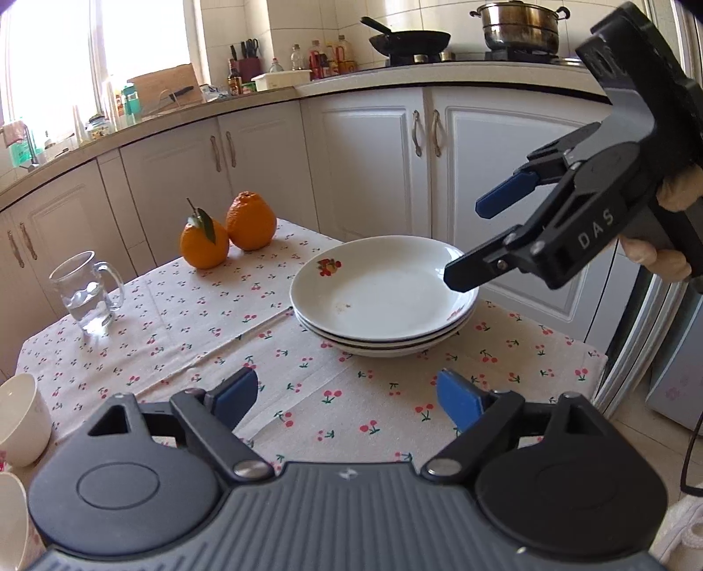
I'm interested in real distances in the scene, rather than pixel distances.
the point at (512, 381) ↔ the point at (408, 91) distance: 885 millimeters.
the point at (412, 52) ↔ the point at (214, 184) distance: 883 millimeters.
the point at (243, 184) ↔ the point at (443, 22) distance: 1115 millimeters.
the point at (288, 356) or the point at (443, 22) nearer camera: The point at (288, 356).
